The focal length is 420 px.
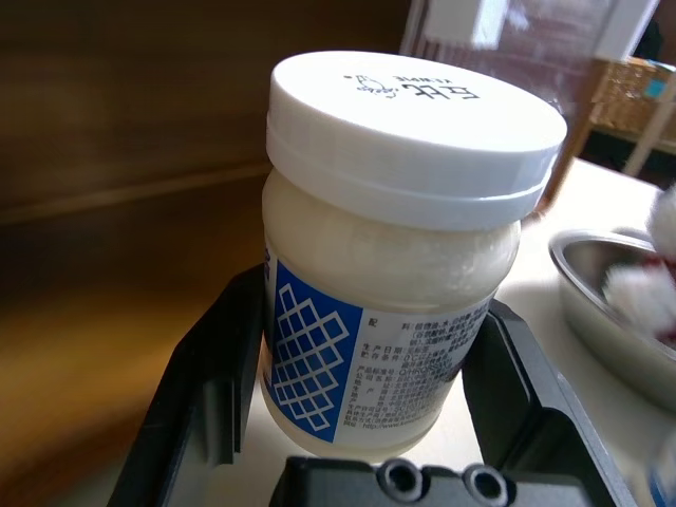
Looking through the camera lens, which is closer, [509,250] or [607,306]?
[509,250]

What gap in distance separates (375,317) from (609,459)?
42mm

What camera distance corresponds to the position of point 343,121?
0.187 feet

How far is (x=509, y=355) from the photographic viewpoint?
80 millimetres

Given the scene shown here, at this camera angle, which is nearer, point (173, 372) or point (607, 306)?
point (173, 372)

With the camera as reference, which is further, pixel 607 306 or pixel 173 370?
pixel 607 306

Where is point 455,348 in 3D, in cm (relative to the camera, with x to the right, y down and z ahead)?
(2.3, 1.9, 8.2)

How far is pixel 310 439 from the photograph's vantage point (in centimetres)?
10.0

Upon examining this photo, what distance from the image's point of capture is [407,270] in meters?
0.067

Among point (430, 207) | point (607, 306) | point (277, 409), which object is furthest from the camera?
point (607, 306)

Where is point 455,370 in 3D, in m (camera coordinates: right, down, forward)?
(0.026, 0.025, 0.091)

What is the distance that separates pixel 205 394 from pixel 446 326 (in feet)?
0.142

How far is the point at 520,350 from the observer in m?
0.080

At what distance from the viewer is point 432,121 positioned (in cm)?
6.1

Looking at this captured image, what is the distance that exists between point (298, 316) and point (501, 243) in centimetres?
3.9

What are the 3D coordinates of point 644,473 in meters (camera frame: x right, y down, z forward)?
(0.122, 0.088, 0.164)

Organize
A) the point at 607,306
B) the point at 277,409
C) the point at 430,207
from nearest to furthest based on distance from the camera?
the point at 430,207 < the point at 277,409 < the point at 607,306

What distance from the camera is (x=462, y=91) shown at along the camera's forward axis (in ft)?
0.261

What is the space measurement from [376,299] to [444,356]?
0.073 feet

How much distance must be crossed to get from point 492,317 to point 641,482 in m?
0.135

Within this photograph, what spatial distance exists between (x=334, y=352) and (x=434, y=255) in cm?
2.8

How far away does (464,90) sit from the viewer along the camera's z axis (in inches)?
3.18

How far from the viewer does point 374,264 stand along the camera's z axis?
0.222ft
